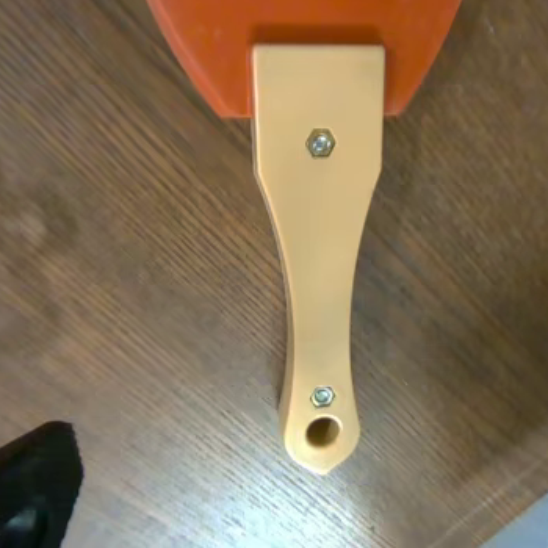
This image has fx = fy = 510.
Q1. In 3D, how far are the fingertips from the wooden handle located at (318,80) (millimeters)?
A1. Approximately 88mm.

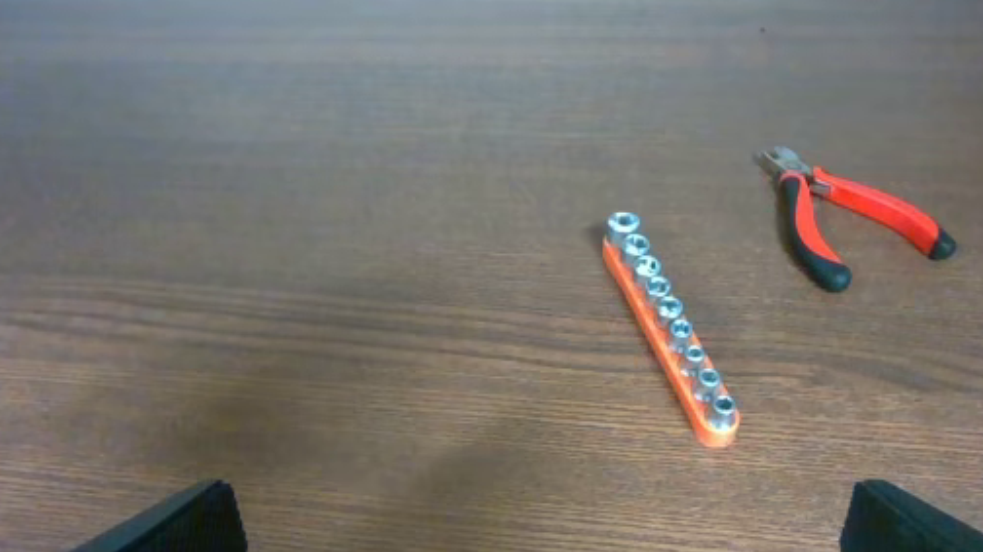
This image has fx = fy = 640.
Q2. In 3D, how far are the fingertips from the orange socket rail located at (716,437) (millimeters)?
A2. Approximately 164mm.

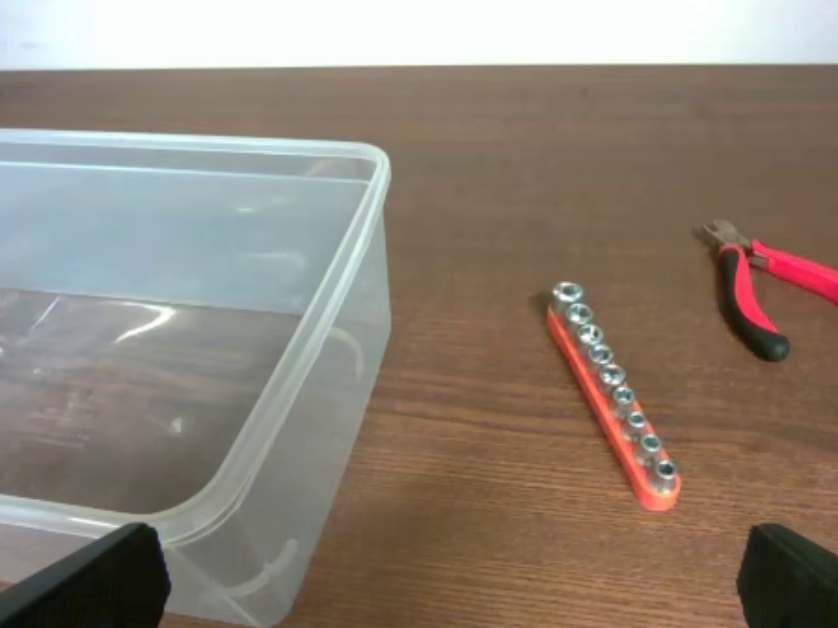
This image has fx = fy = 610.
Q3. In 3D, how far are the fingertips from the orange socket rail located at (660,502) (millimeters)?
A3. Approximately 170mm.

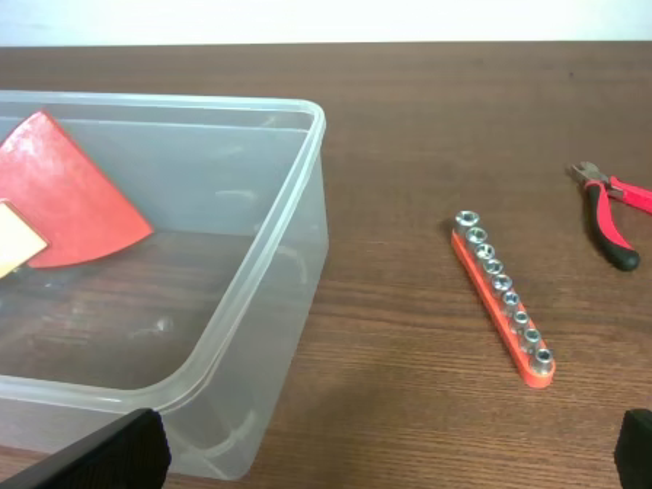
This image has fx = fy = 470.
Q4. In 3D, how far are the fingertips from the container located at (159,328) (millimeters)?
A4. Approximately 234mm.

